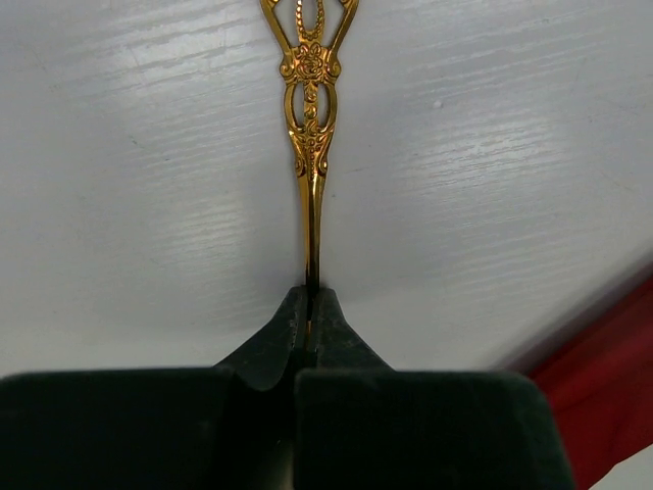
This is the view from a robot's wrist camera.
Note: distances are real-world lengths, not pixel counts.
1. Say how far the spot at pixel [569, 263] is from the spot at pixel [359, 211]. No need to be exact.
8 centimetres.
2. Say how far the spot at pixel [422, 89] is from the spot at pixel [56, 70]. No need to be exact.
10 centimetres.
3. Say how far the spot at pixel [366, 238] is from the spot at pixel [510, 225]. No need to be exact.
5 centimetres.
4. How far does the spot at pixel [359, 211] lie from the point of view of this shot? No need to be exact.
13 centimetres.
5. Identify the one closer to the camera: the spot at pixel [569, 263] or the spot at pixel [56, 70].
The spot at pixel [56, 70].
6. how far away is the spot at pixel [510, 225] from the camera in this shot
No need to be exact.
14 centimetres.
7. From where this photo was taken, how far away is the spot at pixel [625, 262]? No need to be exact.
15 centimetres.
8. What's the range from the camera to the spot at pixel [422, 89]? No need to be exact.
11 centimetres.
